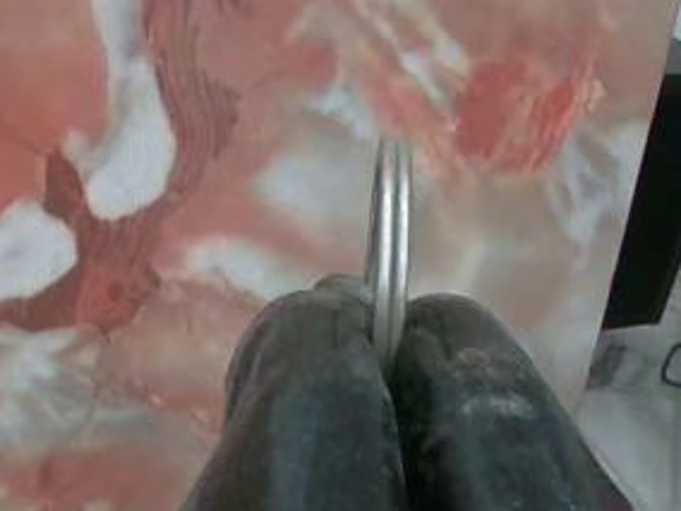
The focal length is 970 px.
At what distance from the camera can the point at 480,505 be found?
0.201 ft

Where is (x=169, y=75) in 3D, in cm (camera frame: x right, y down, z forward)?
(-3.6, -3.7, 20.1)

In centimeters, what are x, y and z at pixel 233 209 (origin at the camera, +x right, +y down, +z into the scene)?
(-2.5, -1.0, 21.9)

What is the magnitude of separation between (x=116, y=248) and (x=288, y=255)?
0.135ft

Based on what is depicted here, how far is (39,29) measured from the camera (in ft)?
0.614

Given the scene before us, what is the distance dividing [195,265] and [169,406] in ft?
0.129

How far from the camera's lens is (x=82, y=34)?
0.625ft

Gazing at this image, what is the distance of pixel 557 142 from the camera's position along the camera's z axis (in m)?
0.245

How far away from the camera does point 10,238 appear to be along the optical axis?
0.203 metres

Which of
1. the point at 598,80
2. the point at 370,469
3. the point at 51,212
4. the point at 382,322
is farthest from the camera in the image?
the point at 598,80

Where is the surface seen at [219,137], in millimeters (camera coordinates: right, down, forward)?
(-27, -25, 211)

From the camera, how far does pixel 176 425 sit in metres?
0.240

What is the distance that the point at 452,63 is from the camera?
0.736 ft

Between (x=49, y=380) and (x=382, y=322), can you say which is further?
(x=49, y=380)

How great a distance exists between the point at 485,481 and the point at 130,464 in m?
0.192

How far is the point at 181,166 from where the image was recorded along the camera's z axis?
210 millimetres

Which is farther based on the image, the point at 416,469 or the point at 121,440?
the point at 121,440

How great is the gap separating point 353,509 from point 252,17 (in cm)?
15.8

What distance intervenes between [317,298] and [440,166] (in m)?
0.146

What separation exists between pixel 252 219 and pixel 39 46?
61 millimetres

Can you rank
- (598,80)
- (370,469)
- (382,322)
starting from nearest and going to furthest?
(370,469), (382,322), (598,80)

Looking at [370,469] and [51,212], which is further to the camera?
[51,212]

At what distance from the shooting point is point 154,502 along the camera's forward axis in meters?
0.248
